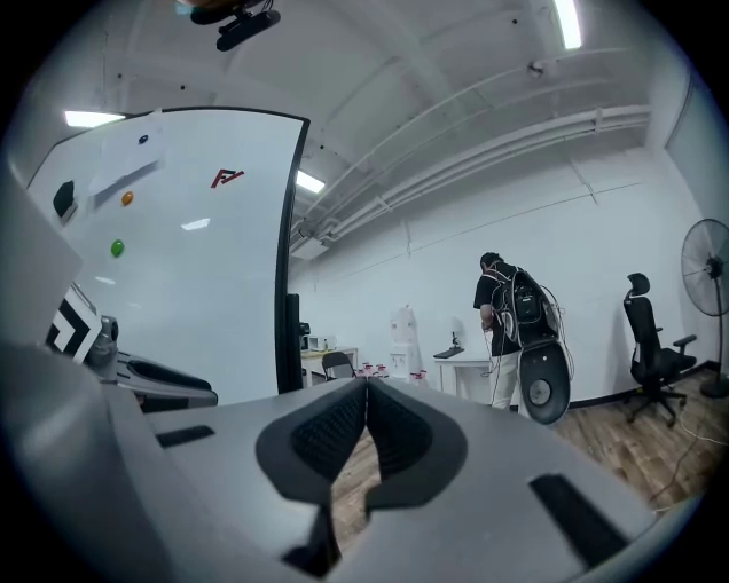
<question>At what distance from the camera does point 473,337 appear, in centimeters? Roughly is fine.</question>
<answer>Approximately 180 centimeters.</answer>
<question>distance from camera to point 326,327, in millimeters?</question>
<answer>Approximately 3703 millimeters.</answer>
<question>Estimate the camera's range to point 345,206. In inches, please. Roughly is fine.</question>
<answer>Approximately 122 inches.</answer>
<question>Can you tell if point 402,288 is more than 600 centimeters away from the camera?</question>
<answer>No.</answer>
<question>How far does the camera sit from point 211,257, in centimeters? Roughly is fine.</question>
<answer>Approximately 24 centimeters.</answer>
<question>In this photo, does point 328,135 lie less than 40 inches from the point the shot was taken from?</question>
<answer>No.</answer>
